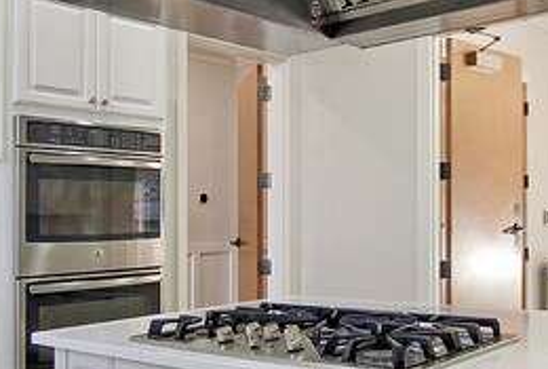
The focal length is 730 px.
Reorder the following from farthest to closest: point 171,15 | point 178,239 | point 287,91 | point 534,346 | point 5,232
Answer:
1. point 287,91
2. point 178,239
3. point 5,232
4. point 171,15
5. point 534,346

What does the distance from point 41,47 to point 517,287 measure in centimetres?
361

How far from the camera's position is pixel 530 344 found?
1.59 m

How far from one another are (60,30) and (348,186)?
193 centimetres

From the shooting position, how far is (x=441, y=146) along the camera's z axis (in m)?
4.36

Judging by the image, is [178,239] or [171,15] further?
[178,239]

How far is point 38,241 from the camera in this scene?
3.10 metres

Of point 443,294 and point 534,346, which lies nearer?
point 534,346

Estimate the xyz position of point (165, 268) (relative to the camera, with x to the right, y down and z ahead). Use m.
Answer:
(-0.52, 0.42, 3.68)

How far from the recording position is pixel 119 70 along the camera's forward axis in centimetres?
336

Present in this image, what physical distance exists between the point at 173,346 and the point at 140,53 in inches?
79.7

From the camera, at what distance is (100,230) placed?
10.8 ft

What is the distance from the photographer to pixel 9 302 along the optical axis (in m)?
3.04

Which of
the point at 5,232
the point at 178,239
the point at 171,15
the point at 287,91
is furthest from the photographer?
the point at 287,91

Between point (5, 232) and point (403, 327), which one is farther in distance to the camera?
point (5, 232)

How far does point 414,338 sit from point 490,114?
363cm

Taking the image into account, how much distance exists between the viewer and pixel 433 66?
4.29 metres

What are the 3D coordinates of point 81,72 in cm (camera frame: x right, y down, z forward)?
(-80, -47, 324)

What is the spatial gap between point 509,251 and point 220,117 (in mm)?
2399

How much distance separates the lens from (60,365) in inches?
79.2

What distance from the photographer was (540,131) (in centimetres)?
588

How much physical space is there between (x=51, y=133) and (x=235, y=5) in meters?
1.53

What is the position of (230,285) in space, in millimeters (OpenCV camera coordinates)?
(-304, 757, 5503)
